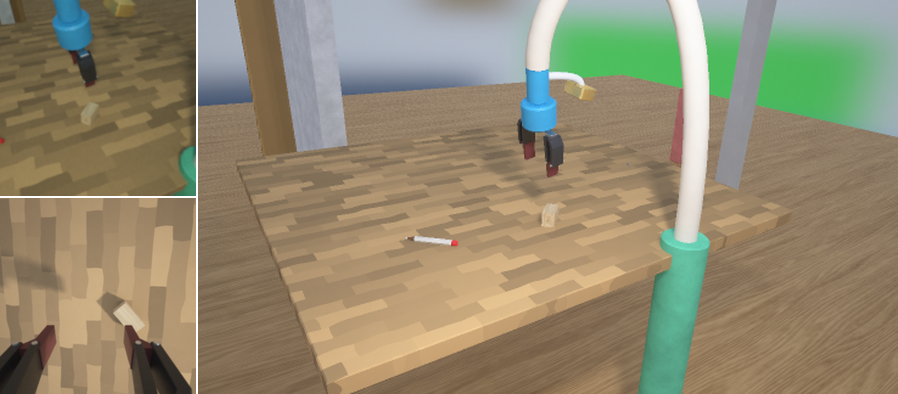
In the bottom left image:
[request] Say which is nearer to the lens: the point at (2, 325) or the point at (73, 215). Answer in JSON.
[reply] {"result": "point at (73, 215)"}
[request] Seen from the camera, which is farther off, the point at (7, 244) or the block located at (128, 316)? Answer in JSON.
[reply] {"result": "point at (7, 244)"}
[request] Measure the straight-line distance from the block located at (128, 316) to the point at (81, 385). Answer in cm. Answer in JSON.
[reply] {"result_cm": 18}
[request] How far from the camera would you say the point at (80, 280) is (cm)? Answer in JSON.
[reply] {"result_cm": 25}
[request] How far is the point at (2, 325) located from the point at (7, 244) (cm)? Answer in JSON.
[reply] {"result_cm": 16}
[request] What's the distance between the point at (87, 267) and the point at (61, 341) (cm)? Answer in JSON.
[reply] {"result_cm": 15}
